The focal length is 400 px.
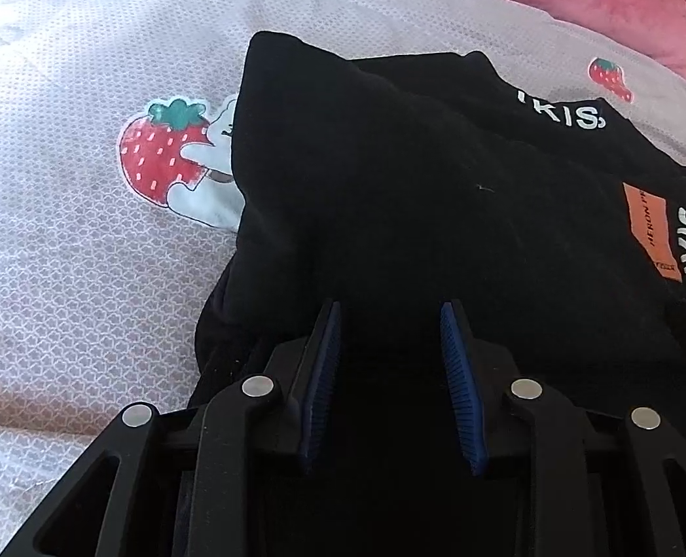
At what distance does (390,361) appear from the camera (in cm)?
13.2

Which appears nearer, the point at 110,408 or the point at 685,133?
the point at 110,408

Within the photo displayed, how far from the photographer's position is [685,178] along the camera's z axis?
236 millimetres

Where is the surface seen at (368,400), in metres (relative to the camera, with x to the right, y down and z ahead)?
(0.007, 0.039, 0.125)

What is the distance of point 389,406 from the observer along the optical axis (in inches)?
4.92

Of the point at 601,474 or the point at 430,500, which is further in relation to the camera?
the point at 430,500

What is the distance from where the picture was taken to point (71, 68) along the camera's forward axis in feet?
0.60

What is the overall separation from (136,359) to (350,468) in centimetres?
7.5

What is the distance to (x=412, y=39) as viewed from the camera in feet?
0.86

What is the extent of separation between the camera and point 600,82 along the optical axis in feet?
1.01

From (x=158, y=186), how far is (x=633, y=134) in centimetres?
34.3

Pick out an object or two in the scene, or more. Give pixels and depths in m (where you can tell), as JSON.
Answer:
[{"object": "bed", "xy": [29, 192]}, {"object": "black garment", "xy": [441, 192], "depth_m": 0.145}]

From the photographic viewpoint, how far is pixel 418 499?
110mm

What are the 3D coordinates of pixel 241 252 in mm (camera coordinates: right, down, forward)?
(-34, -8, 132)

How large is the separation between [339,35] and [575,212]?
7.75 inches

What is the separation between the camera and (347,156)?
0.15 metres

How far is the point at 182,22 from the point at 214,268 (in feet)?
0.64

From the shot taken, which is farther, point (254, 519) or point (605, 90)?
point (605, 90)
